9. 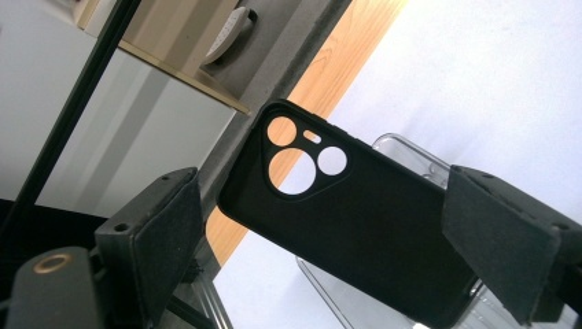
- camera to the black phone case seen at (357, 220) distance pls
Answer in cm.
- 18.0 cm
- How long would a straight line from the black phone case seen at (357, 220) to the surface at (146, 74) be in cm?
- 116.4 cm
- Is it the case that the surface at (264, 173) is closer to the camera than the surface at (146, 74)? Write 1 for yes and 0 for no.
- 1
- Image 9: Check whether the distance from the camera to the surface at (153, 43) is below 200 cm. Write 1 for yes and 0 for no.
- 1
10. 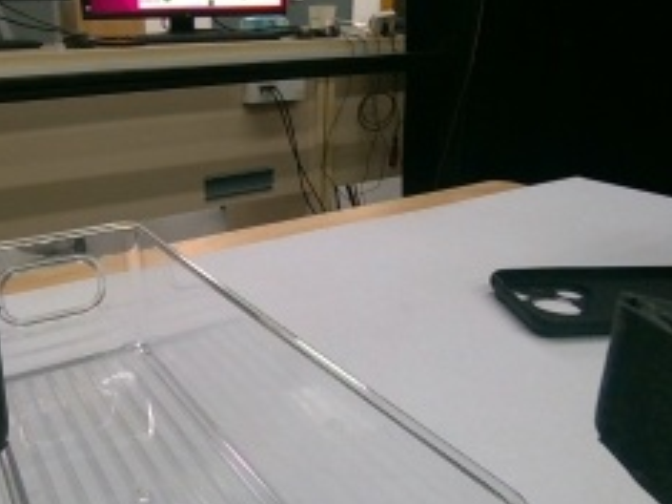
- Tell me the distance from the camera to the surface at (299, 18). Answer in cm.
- 238.6 cm
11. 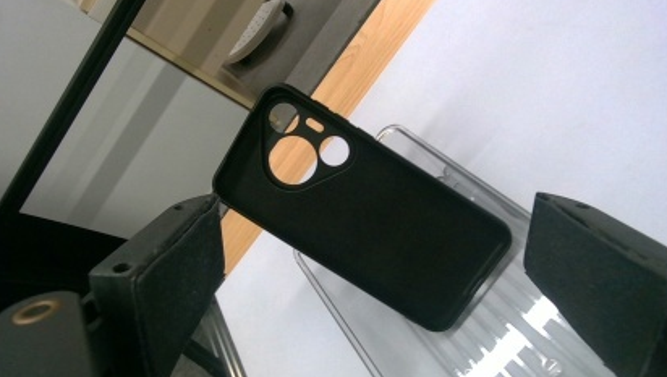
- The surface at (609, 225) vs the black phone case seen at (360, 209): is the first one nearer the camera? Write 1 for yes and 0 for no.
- 1
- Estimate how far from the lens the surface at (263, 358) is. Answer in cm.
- 29.8 cm
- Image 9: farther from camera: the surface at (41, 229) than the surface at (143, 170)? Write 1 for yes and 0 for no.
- 0
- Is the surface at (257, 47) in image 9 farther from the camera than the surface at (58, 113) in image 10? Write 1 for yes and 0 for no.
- 1
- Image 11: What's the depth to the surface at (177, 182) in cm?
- 137.6 cm
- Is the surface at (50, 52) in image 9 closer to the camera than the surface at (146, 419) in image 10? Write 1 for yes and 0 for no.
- 0
